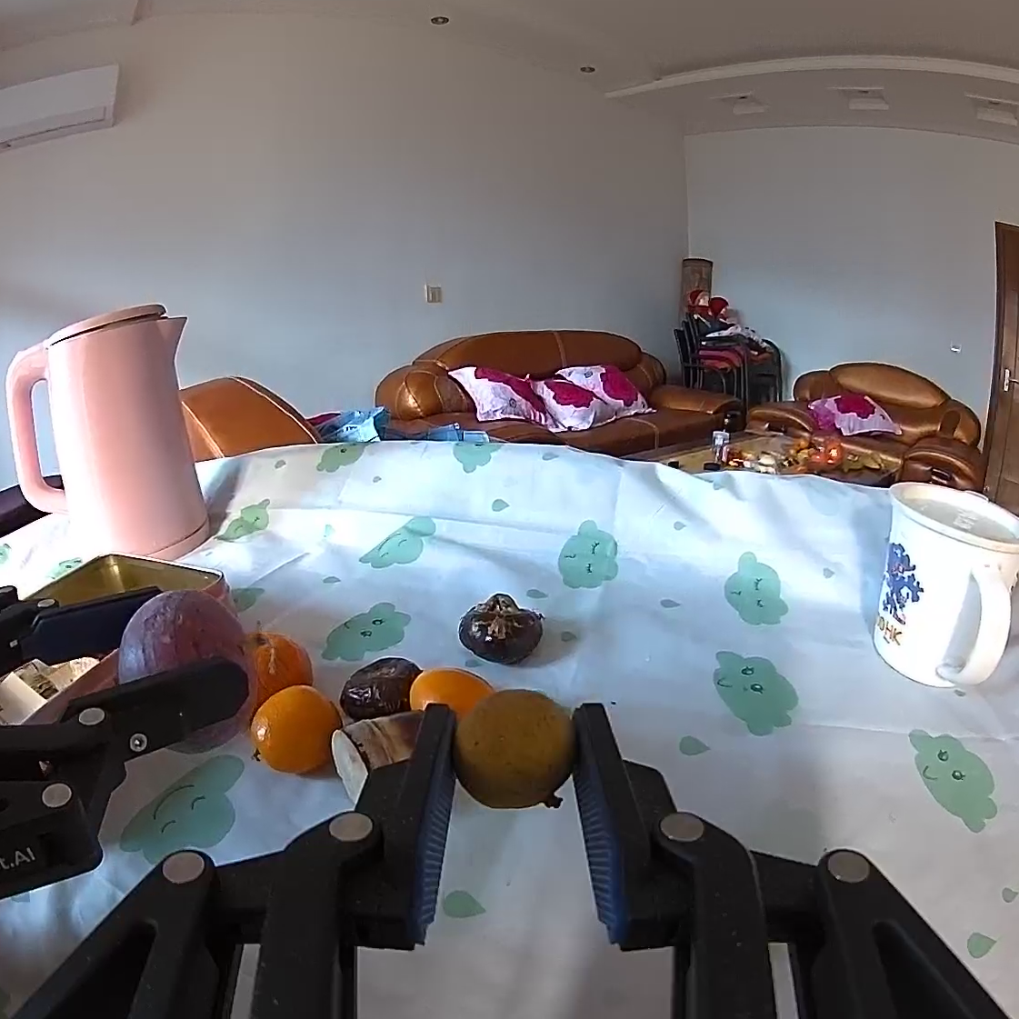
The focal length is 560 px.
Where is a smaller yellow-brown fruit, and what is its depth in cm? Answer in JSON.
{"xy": [514, 739], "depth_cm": 10.2}
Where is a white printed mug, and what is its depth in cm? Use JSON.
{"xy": [954, 554], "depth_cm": 21.8}
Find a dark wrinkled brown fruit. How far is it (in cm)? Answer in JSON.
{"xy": [378, 690], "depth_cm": 23.8}
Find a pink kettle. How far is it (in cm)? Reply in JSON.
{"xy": [131, 497], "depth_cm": 39.9}
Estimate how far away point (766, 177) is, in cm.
322.2
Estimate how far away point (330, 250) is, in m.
2.34
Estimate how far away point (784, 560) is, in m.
0.36
